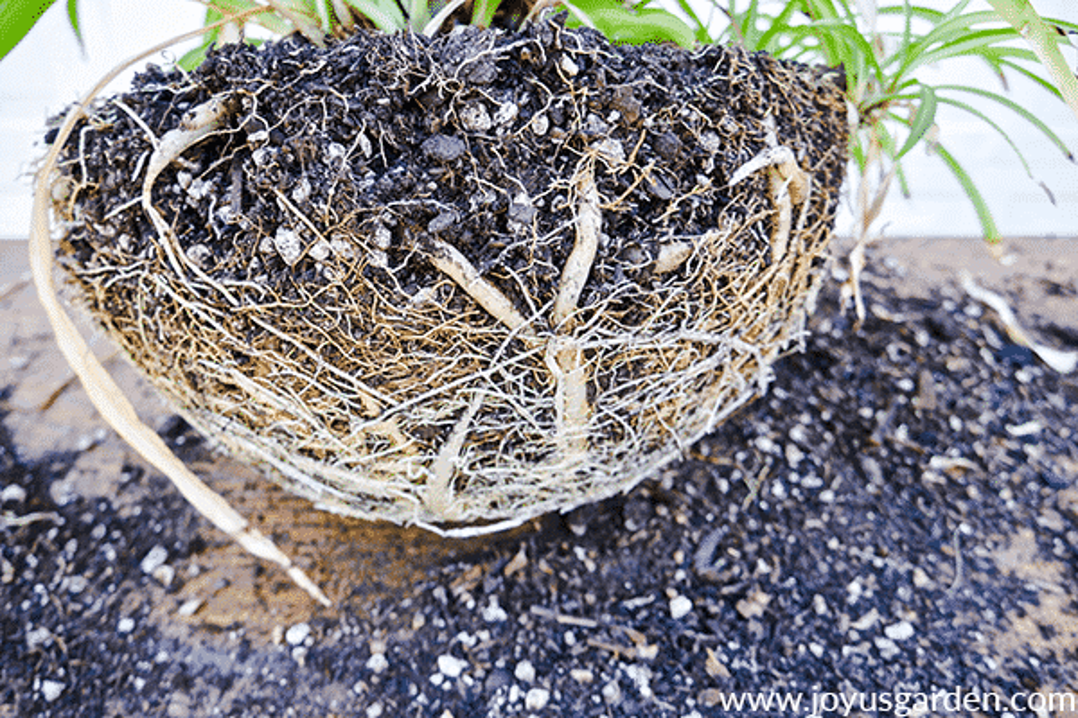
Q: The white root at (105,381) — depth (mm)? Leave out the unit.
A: 250
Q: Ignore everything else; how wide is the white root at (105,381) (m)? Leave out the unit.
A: 0.007
